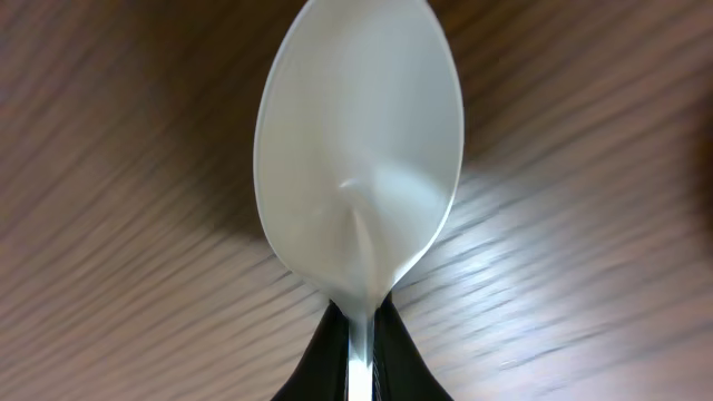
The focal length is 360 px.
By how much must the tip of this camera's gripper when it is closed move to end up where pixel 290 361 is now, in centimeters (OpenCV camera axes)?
(-1.9, 1.5, 1.5)

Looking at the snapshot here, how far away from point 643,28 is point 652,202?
0.116ft

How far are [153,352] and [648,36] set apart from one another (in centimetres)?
14.6

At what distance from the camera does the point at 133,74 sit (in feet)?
0.232

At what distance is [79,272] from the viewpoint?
99 mm

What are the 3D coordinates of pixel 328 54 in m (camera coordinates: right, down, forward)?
(-0.005, -0.026, 0.065)

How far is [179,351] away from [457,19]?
0.385 feet

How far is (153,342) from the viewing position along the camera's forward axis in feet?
0.363

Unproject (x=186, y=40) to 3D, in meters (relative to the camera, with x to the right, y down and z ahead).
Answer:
(-0.031, -0.030, 0.067)

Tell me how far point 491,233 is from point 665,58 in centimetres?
4.4

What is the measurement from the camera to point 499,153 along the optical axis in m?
0.072

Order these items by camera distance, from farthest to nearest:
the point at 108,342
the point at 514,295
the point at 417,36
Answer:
the point at 108,342 > the point at 514,295 > the point at 417,36

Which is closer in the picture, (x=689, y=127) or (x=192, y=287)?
(x=689, y=127)

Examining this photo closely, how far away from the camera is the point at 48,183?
85 millimetres

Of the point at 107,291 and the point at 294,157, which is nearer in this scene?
the point at 294,157

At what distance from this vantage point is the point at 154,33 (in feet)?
0.220

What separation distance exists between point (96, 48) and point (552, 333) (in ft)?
0.405

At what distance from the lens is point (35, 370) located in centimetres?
12.3

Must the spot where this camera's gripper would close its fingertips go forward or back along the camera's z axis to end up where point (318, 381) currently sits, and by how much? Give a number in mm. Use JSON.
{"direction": "back", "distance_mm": 37}

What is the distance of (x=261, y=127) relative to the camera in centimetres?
7.2

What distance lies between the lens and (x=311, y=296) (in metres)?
0.095

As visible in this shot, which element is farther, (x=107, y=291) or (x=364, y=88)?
(x=107, y=291)

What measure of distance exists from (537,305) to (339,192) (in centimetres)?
5.8

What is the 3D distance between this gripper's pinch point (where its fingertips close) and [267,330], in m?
0.026

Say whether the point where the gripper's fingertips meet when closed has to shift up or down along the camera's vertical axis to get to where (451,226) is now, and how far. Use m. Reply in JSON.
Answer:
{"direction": "up", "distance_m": 0.029}

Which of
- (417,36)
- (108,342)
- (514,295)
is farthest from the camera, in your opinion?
(108,342)

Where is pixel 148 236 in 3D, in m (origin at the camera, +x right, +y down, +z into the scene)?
(-0.051, 0.010, 0.090)
